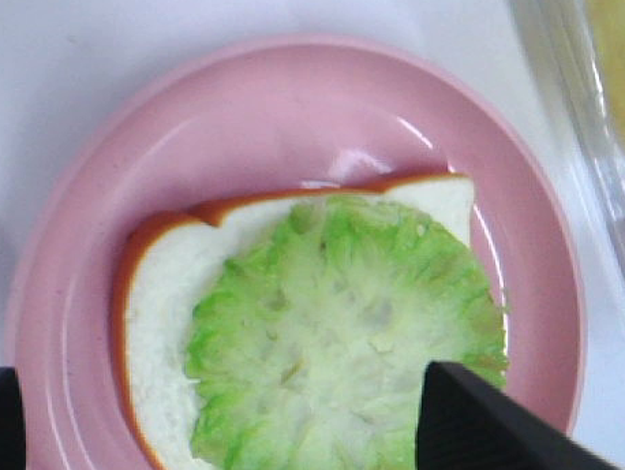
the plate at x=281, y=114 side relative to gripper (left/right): right
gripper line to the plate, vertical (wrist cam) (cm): 2.7 up
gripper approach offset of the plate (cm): 14.0
